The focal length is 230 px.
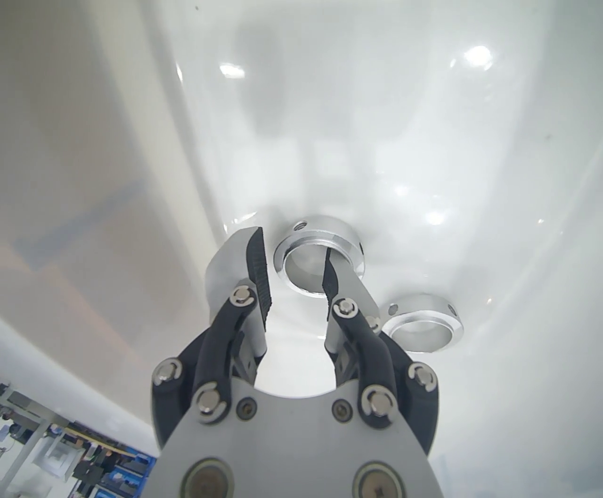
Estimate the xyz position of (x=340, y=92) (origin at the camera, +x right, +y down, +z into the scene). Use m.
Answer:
(0.018, -0.060, 0.083)

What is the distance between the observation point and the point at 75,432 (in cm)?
255.8

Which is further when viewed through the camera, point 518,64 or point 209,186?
point 209,186

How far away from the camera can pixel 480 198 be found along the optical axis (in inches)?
3.82

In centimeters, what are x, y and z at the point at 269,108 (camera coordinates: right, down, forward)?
(-1.0, -5.9, 9.0)

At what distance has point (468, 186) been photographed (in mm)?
95

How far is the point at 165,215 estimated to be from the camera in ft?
0.435

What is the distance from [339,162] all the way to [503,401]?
27.8cm

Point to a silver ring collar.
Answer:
[320,236]

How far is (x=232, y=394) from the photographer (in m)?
0.062

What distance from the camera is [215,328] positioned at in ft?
0.256

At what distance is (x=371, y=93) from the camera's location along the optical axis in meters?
0.081

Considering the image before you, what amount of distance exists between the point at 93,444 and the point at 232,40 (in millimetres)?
4498

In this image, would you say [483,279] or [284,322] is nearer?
[483,279]

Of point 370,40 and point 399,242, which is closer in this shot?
point 370,40

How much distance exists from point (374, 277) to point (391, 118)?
85 mm

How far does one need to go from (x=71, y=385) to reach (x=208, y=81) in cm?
11.8

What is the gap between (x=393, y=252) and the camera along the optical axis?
0.123 meters
